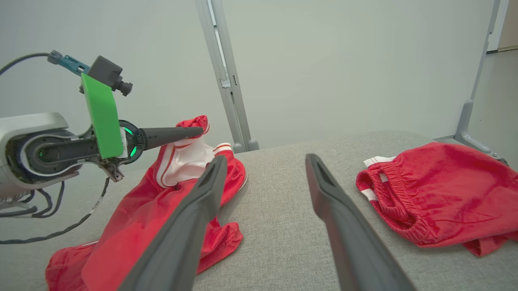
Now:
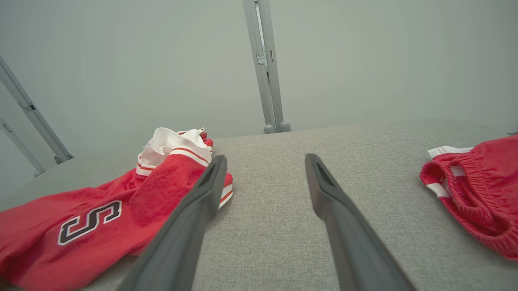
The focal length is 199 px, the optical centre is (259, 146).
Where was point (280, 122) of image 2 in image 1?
[248, 140]
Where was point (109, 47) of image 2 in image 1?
[71, 76]
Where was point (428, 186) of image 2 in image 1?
[362, 191]
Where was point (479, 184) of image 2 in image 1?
[399, 187]
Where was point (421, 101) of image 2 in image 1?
[370, 114]
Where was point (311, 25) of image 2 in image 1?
[268, 52]
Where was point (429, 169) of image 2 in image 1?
[362, 177]
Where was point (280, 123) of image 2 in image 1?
[248, 141]
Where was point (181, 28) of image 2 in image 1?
[145, 56]
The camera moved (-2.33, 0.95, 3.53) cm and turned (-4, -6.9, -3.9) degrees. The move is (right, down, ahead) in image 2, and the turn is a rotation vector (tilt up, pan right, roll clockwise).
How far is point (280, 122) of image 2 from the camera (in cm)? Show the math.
Match in image 1: (248, 140)
Lens distortion: small
Corrected for the turn = (248, 140) rotated by (4, 6.9, 3.9) degrees = (273, 126)
Disparity in x = 273 − 280 = -7 px, too small to triangulate
Depth by eye ≈ 69.8 cm
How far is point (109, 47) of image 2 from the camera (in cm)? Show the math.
Match in image 1: (71, 76)
Lens distortion: too large to triangulate
Depth by eye ≈ 60.9 cm
